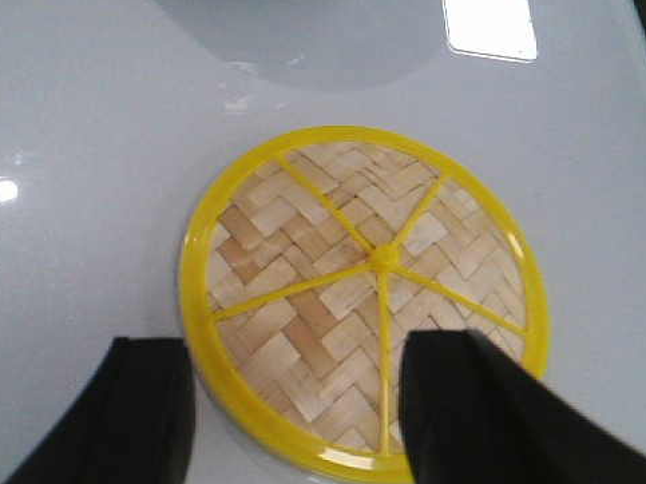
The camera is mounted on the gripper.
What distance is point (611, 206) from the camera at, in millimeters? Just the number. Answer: 486
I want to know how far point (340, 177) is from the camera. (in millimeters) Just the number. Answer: 407
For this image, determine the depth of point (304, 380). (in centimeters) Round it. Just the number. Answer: 35
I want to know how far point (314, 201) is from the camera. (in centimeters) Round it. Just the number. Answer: 39
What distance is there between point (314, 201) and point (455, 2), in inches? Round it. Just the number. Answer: 10
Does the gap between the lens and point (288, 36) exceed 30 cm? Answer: Yes
